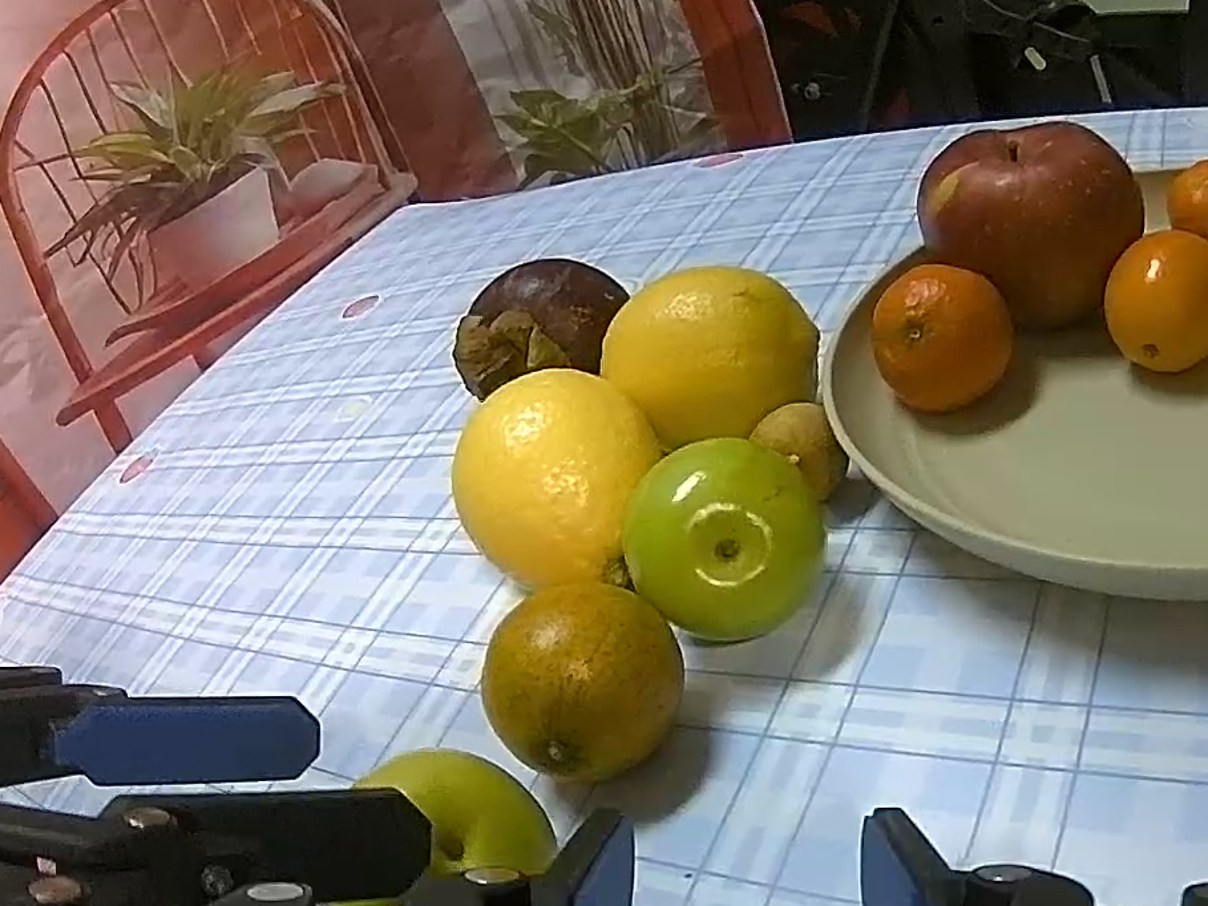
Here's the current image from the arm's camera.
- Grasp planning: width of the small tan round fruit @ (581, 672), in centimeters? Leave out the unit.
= 4.1
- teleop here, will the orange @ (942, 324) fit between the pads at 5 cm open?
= yes
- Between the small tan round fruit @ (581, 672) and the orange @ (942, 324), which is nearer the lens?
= small tan round fruit
